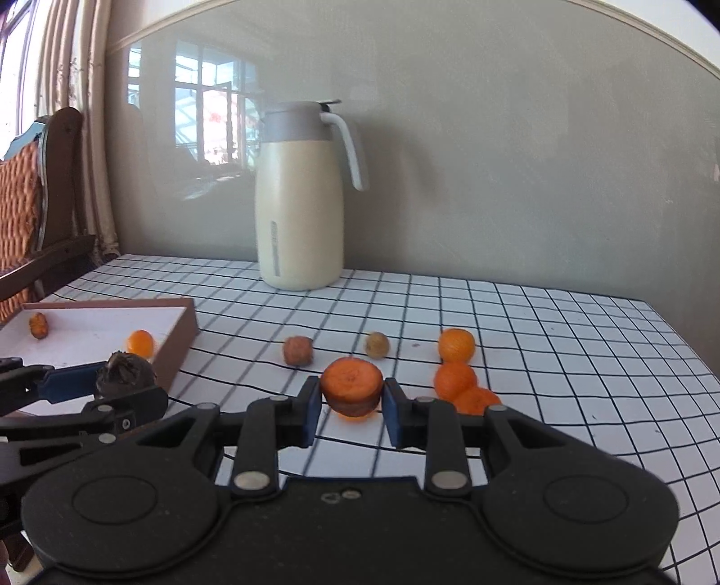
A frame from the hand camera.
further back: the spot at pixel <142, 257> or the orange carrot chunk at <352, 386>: the spot at pixel <142, 257>
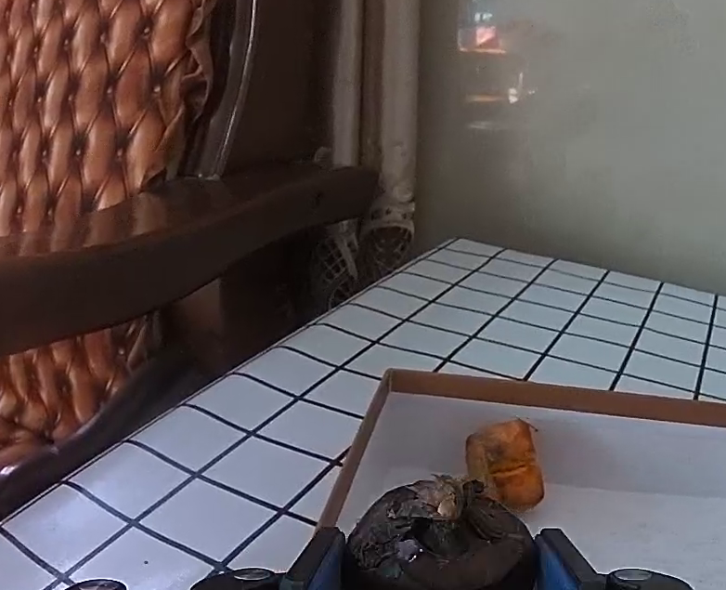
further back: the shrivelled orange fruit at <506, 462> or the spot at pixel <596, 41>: the spot at pixel <596, 41>
